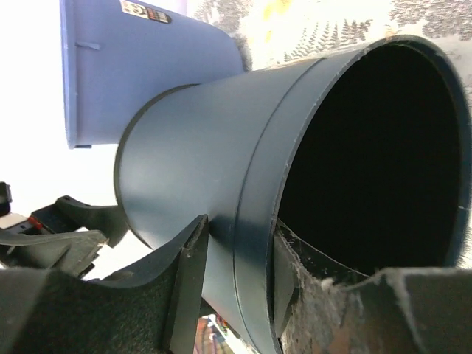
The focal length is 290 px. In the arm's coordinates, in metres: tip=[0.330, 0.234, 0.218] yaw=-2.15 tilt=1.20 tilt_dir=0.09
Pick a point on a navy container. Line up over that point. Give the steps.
Navy container: at (128, 51)
Going straight down, the gripper lands at: (237, 216)
Offset right in the image ≈ -0.260 m
Offset up in the image ≈ 0.171 m
Image right, in the arm's axes = (cos(yaw), sin(yaw)) = (cos(-2.15), sin(-2.15)) = (-0.547, -0.837)
Image up, in the arm's axes = (-sin(yaw), cos(yaw)) = (0.837, -0.547)
Move = offset right × image right + offset up × image up = -0.260 × (-0.547, -0.837) + 0.171 × (0.837, -0.547) = (0.285, 0.124) m
Goal = tip + move = (0.330, 0.234) + (0.285, 0.124) = (0.615, 0.358) m
Length of the move = √(0.285² + 0.124²) = 0.311 m
Lined up before moving (within 0.02 m)? 0.311 ≥ 0.02, so no
